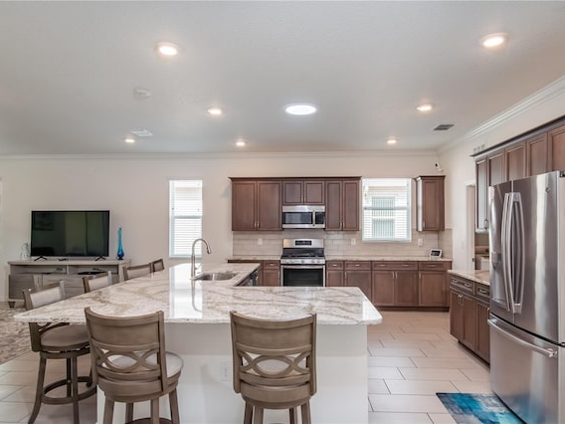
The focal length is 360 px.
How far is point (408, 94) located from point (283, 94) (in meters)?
1.24

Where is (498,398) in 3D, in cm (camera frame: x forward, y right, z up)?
(301, 182, -157)

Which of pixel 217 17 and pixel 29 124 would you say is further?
pixel 29 124

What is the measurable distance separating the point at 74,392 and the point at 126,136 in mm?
3826

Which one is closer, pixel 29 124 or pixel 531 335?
pixel 531 335

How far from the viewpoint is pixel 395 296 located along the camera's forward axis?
6.02 metres

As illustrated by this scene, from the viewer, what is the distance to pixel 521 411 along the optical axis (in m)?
2.66

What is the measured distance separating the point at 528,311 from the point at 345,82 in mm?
2325

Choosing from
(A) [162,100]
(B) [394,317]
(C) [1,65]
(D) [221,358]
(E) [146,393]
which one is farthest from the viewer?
(B) [394,317]

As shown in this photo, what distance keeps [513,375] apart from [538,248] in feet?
3.52

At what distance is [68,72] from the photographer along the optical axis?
3049mm

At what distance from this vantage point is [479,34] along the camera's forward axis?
2.41 m

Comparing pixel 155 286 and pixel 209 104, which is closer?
pixel 155 286

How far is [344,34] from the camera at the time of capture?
7.90ft

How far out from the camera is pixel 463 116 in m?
4.37

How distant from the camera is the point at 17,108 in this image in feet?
13.3

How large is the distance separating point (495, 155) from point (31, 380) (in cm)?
514

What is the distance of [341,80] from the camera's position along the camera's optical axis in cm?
319

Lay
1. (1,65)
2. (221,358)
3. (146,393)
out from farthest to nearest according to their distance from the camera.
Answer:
(1,65) → (221,358) → (146,393)

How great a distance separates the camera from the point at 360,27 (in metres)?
2.32

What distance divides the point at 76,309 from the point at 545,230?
124 inches

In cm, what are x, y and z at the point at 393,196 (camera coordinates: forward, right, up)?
(667, 207, 29)

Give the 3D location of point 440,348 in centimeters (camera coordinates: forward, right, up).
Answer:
(424, 187, -162)
